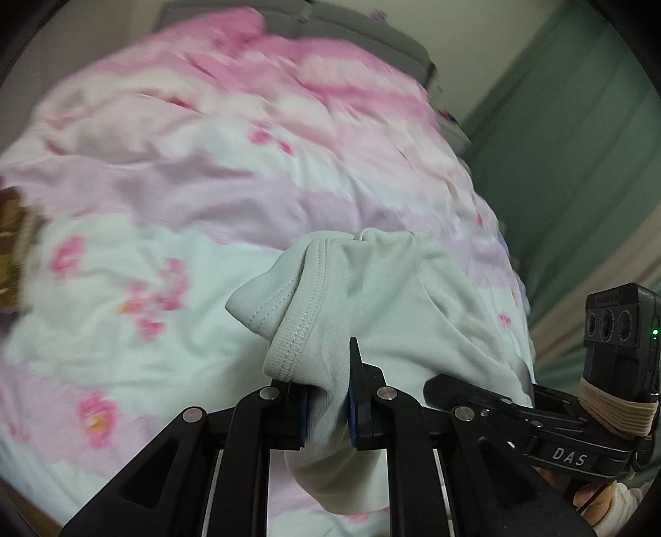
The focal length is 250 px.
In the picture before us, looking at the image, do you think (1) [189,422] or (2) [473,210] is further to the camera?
(2) [473,210]

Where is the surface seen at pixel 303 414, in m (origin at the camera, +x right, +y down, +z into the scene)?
(-0.008, 0.044, 0.075)

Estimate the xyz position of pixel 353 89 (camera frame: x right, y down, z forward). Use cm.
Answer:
(7.8, -58.0, 60.9)

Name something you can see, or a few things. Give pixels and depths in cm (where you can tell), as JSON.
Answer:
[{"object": "floral quilt", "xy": [124, 289], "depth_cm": 26.1}, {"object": "pale grey-green garment", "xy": [384, 289]}]

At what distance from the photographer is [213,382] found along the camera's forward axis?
27.2 centimetres

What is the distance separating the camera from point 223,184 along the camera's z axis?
12.89 inches

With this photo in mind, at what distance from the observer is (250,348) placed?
0.302 meters

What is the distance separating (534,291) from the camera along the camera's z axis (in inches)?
46.17

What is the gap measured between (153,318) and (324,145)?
1.419 ft

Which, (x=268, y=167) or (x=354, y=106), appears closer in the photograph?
(x=268, y=167)

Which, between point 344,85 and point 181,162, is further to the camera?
point 344,85

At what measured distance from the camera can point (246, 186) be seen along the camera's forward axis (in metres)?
0.338

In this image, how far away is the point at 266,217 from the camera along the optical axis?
13.85 inches

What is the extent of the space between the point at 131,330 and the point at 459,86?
2.462m

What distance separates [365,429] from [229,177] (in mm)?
365

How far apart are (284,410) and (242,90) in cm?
66.8

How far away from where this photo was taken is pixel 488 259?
560 millimetres

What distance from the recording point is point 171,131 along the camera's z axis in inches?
12.26
